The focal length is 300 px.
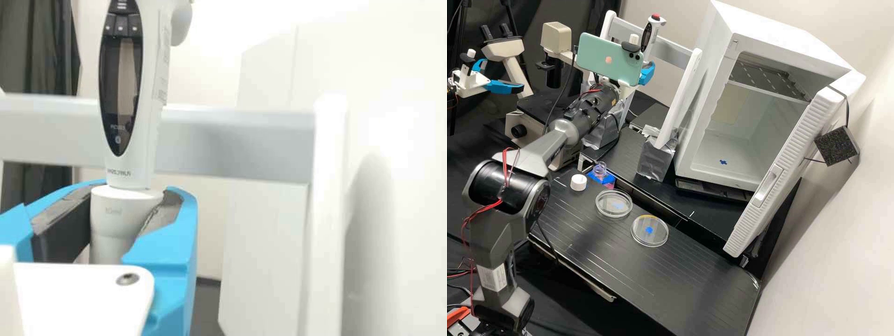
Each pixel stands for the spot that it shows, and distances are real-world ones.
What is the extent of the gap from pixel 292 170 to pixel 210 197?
811mm

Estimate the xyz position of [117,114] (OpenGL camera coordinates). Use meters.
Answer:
(-0.038, 0.018, -0.106)

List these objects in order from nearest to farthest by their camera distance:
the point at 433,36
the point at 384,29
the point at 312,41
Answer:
1. the point at 433,36
2. the point at 384,29
3. the point at 312,41

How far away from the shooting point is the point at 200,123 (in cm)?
21.6

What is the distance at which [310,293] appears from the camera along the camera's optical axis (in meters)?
0.19

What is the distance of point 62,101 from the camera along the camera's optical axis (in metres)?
0.23

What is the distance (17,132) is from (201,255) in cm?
87.7

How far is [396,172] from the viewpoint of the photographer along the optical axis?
21.2cm

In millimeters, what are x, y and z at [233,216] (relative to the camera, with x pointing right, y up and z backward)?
(11, -76, -474)

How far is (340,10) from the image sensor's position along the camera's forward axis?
0.26m

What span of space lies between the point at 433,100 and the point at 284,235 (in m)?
0.19

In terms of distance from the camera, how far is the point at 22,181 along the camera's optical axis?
41.13 inches

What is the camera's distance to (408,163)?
20.3 centimetres

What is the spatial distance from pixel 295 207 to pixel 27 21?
38.64 inches

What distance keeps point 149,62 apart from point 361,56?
19.9 centimetres

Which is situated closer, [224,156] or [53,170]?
[224,156]

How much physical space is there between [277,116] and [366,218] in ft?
0.35

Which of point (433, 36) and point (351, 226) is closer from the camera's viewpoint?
point (433, 36)

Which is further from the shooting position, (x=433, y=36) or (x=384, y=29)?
(x=384, y=29)

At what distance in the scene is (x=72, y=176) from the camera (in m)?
1.02

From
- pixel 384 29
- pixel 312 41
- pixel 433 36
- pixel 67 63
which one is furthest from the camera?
pixel 67 63

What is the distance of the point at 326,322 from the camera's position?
18.8cm

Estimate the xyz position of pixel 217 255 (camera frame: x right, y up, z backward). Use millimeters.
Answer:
(-30, -297, -1028)
